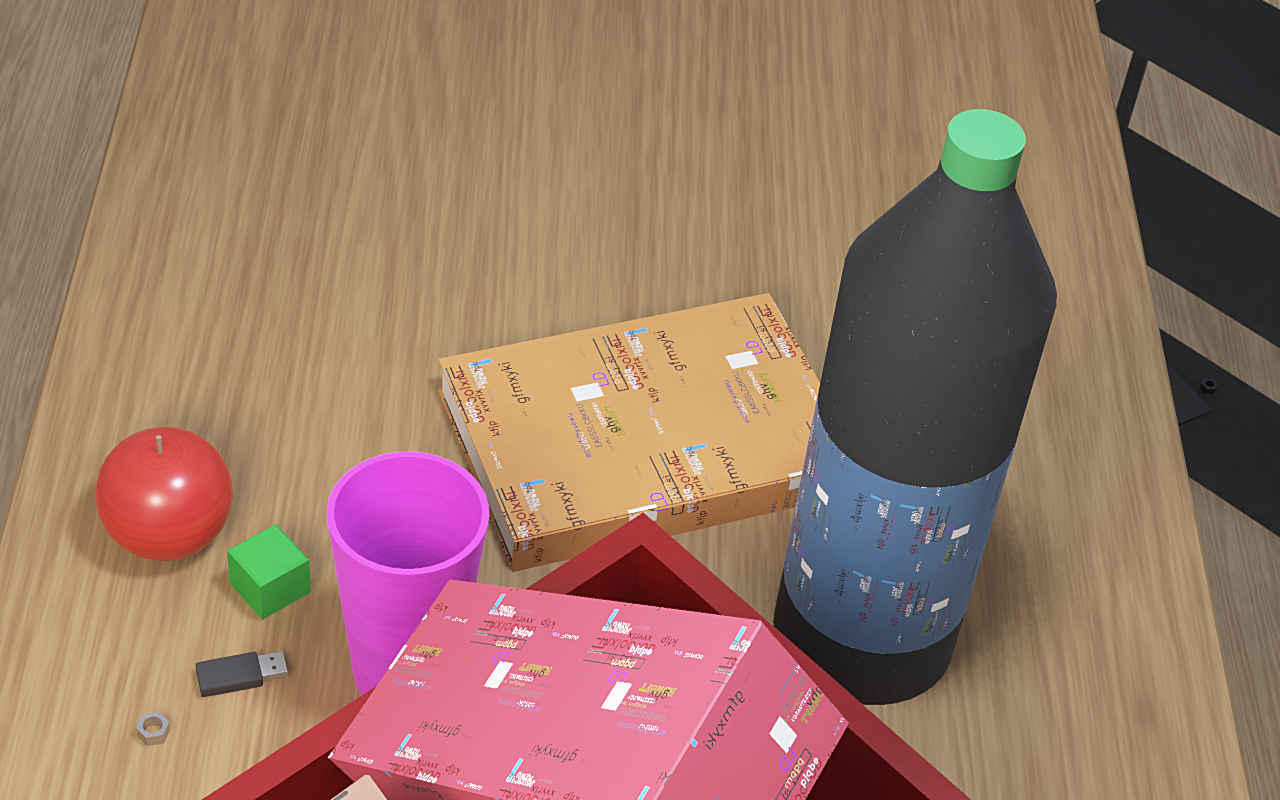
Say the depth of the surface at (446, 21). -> 1409 millimeters.
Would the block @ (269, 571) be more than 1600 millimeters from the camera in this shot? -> No.
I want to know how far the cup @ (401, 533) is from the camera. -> 1040 millimeters.
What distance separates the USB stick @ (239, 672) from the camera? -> 1053 millimeters.
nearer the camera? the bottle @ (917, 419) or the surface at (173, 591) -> The bottle @ (917, 419).
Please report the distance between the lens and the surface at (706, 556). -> 1133 millimeters.
